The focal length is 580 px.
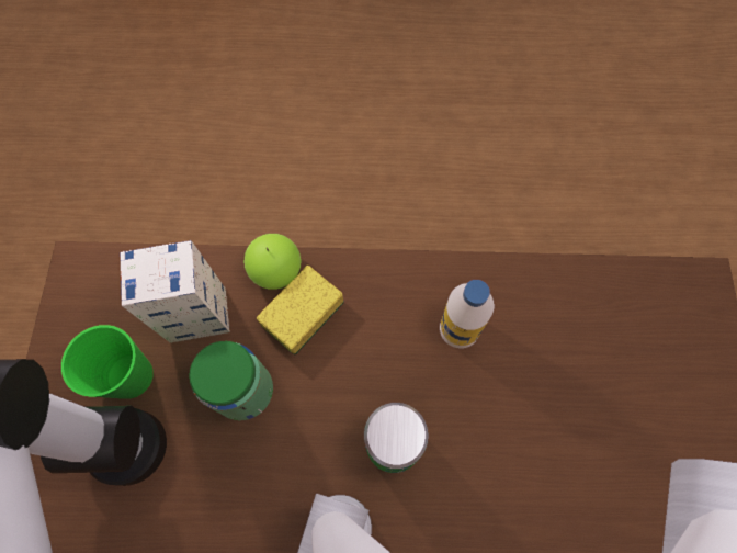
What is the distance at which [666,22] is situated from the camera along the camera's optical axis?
2.16m

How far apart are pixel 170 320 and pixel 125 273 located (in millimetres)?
90

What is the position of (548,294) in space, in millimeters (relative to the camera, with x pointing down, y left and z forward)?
(26, -263, 839)

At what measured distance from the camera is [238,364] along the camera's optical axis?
687 millimetres

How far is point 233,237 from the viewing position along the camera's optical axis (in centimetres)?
186.1

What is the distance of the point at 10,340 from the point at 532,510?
163.0cm

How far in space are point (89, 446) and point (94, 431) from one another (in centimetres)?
1.5

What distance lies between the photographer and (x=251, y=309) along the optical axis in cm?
83.9

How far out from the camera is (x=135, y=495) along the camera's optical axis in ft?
2.46

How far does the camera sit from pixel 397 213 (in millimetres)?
1883

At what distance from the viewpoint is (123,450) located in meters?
0.66

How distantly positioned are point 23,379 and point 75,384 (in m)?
0.26

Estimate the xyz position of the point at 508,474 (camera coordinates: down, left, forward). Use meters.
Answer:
(0.257, -0.182, 0.751)

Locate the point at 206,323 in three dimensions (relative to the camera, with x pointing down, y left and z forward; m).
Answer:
(0.062, 0.214, 0.774)

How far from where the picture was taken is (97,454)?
0.64m

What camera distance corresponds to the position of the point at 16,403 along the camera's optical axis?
468 millimetres

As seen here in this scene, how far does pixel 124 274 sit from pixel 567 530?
2.051 feet
